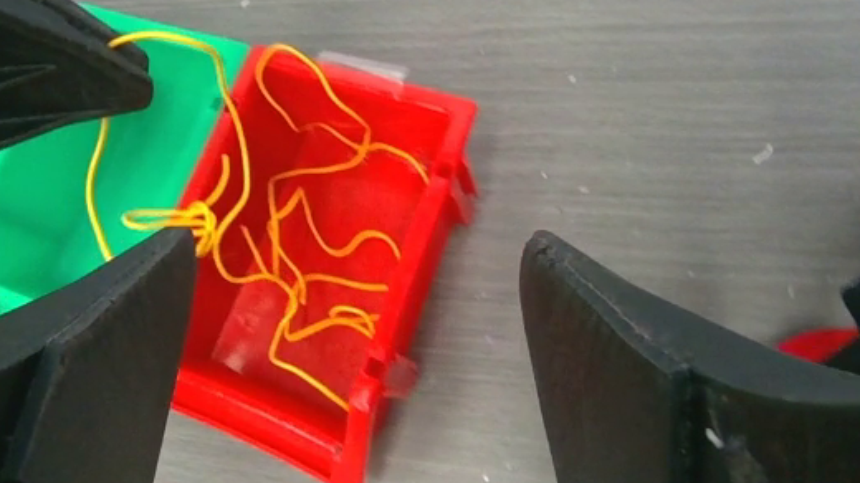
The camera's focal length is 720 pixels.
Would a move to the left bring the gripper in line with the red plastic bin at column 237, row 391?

Yes

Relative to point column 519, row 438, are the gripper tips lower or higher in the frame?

Higher

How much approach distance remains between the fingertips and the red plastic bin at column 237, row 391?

5.2 cm

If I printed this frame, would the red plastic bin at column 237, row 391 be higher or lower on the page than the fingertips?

Lower

